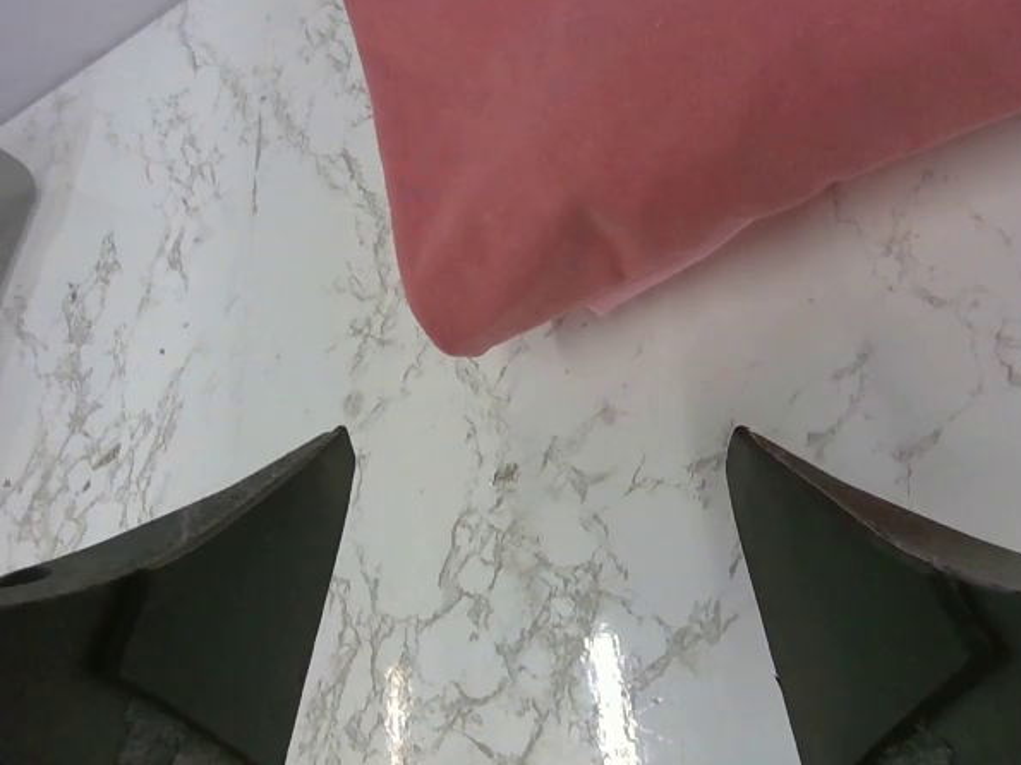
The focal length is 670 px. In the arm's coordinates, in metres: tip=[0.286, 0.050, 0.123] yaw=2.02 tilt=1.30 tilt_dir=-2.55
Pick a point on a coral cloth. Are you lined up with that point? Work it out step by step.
Coral cloth: pixel (596, 105)
Going straight down, the gripper lands at: (680, 520)
Offset right in the image ≈ 0.013 m (measured parallel to the ground, though from here the point appears left of the landing spot)
Offset up in the image ≈ 0.104 m
Image right, in the arm's axes = (cos(yaw), sin(yaw)) = (cos(2.02), sin(2.02)) = (-0.434, 0.901)
Image up, in the arm's axes = (-sin(yaw), cos(yaw)) = (-0.901, -0.434)
Move = offset right * image right + offset up * image up = 0.013 * (-0.434, 0.901) + 0.104 * (-0.901, -0.434) = (-0.099, -0.033) m
Goal = tip + move = (0.286, 0.050) + (-0.099, -0.033) = (0.187, 0.017) m
Length of the move = sqrt((-0.099)^2 + (-0.033)^2) = 0.104 m
Lined up (within 0.02 m)? 0.104 >= 0.02, so no
